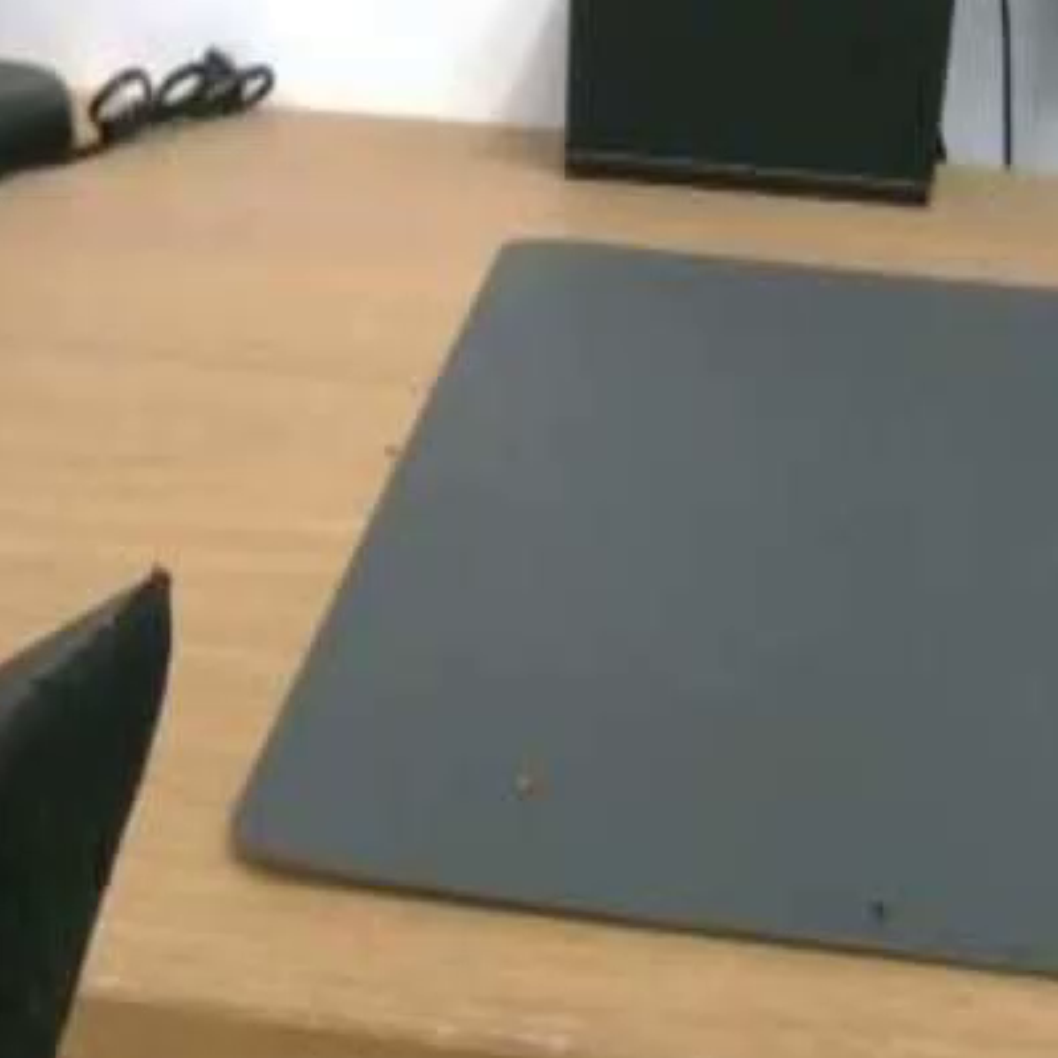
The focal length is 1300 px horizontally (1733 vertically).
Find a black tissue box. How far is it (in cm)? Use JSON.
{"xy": [759, 59], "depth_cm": 67.0}
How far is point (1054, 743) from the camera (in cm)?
28.8
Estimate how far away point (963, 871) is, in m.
0.254
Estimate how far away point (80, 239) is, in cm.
56.3
